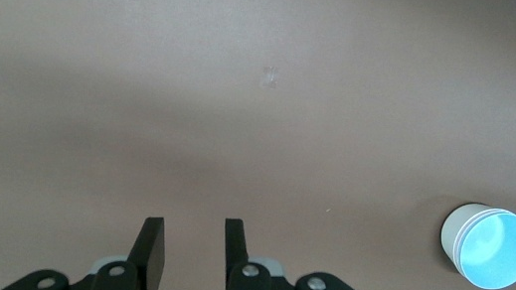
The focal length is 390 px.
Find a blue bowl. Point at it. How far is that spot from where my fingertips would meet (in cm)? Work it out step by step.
Where the fingertips would meet: at (193, 240), depth: about 16.4 cm
Blue bowl: at (493, 249), depth: about 56.4 cm
Ahead = object depth - fingertip depth = 56.4 - 16.4 = 40.0 cm
Right of the fingertips: about 41.8 cm
Down from the fingertips: about 16.7 cm
Total distance = sqrt(ahead^2 + right^2 + down^2) = sqrt(40.0^2 + 41.8^2 + 16.7^2) = 60.2 cm
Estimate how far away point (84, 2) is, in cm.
48.8
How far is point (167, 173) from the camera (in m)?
0.54
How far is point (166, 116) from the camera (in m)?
0.52
